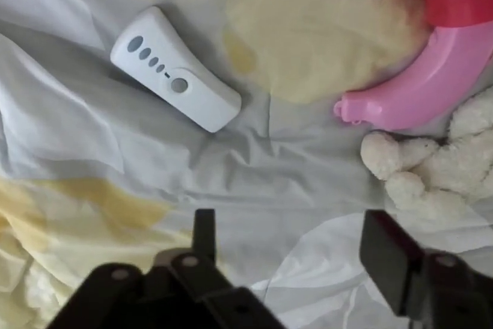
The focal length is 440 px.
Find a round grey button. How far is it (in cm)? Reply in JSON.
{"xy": [180, 86], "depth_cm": 40.1}
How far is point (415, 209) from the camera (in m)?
0.46
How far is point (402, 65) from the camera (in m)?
0.42
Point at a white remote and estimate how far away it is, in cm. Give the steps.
Pixel: (205, 103)
Edges: (126, 27), (225, 125)
Span in the image = sqrt((225 - 126)^2 + (125 - 27)^2) = 139 px
Actual span: about 12.9 cm
Depth = focal length * actual span / span in the image = 440 * 12.9 / 139 = 40.8 cm
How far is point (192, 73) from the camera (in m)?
0.39
